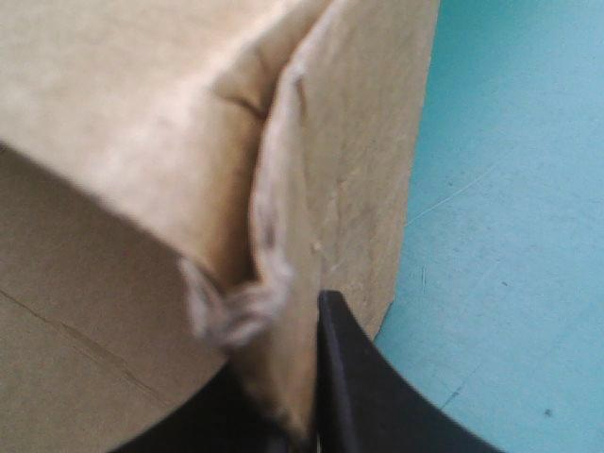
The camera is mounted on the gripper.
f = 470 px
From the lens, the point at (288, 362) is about 80 millimeters away.
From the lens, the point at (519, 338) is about 210 millimeters away.
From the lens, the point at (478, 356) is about 210 millimeters away.
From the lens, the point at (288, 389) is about 77 millimeters away.
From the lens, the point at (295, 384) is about 80 millimeters away.
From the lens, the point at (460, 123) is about 262 millimeters away.
